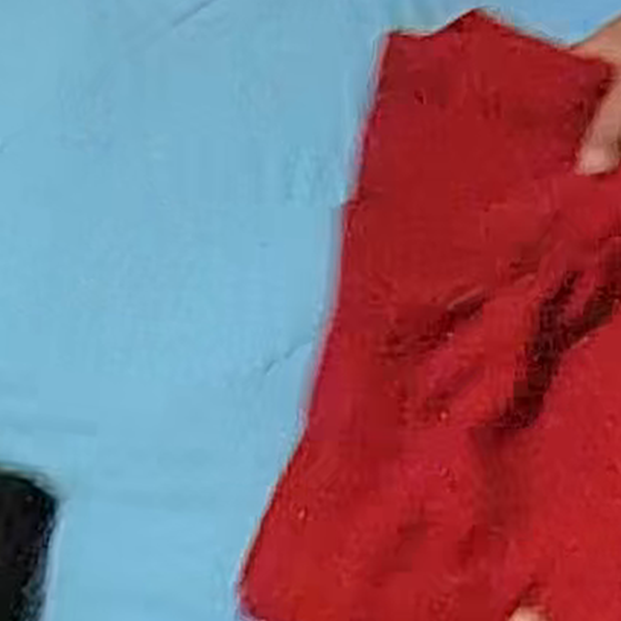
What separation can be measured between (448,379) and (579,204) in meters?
0.114

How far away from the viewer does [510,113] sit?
2.013ft

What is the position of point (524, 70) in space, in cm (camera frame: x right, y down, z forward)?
(11.7, -13.1, 61.4)

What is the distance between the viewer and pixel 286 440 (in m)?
0.700

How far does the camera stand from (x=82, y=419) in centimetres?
71.2

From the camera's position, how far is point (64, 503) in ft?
2.280

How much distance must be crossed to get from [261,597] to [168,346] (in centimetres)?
21.6

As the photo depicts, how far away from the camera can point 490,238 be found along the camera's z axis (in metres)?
0.611

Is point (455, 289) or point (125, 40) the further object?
point (125, 40)

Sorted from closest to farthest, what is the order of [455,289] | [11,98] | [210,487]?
[455,289] < [210,487] < [11,98]

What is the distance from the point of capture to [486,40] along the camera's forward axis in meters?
0.630

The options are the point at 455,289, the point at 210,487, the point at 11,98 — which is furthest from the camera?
the point at 11,98

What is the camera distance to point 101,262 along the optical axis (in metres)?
0.757

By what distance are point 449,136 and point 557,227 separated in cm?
8.5

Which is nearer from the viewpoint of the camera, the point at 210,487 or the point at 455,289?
the point at 455,289

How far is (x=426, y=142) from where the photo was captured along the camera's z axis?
0.639 meters

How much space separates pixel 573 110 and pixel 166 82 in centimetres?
30.3

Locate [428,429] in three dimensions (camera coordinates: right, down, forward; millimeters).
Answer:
(60, 60, 588)

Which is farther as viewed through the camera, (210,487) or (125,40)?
(125,40)

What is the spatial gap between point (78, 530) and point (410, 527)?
22.0 centimetres

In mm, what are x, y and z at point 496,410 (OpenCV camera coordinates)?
(93, 49, 574)

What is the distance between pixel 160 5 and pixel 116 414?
0.280 metres

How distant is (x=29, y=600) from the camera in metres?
0.676
